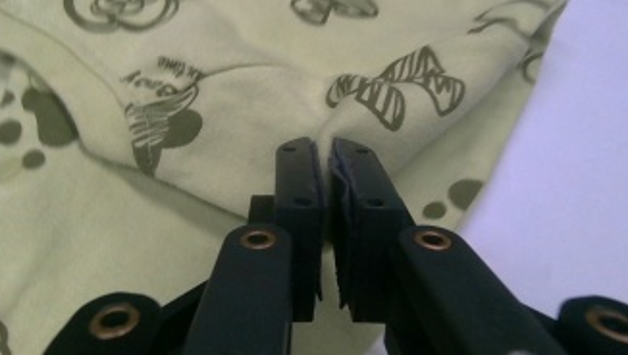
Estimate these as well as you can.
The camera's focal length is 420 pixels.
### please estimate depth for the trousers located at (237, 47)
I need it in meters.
0.13 meters.

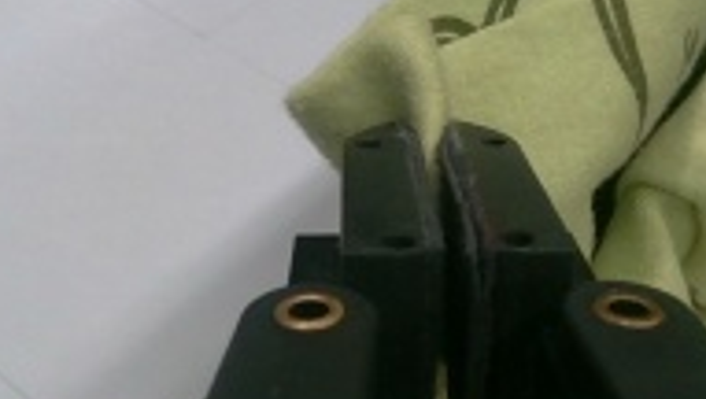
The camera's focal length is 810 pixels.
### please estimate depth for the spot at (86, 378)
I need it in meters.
0.19 meters.

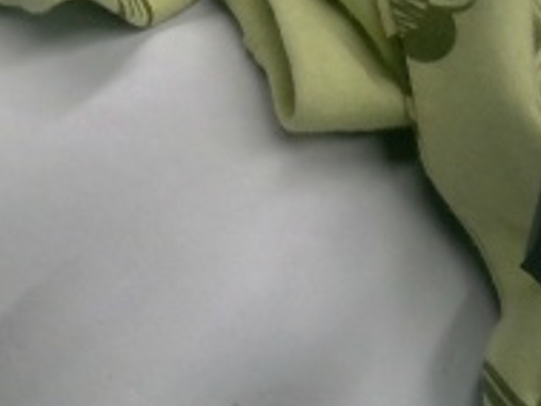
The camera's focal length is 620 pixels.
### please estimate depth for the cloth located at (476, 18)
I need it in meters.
0.13 meters.

